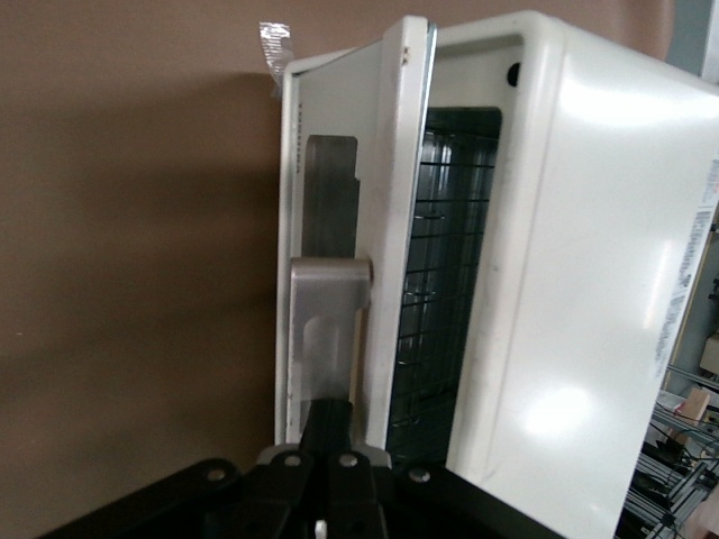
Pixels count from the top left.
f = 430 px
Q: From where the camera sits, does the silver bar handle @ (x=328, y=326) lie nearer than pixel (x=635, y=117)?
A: yep
